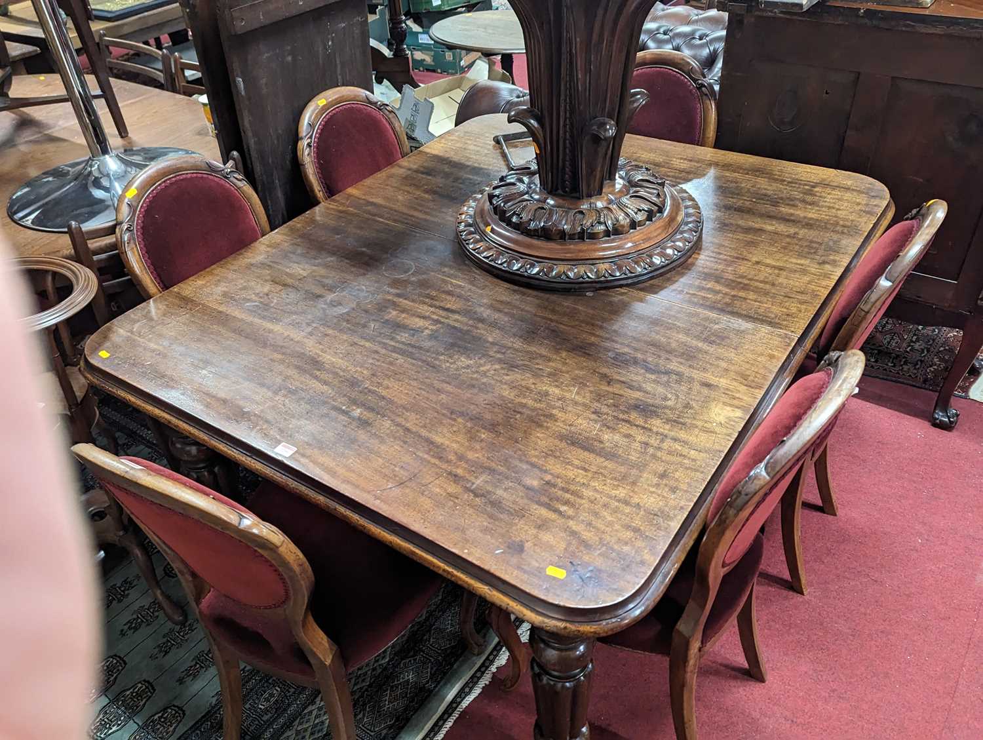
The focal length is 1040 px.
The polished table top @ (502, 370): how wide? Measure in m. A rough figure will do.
Just about 1.0 m.
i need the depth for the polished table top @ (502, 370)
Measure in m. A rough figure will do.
I'd estimate 2.1 m.
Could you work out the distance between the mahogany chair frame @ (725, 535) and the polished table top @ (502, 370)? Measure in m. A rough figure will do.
I get 0.6 m.
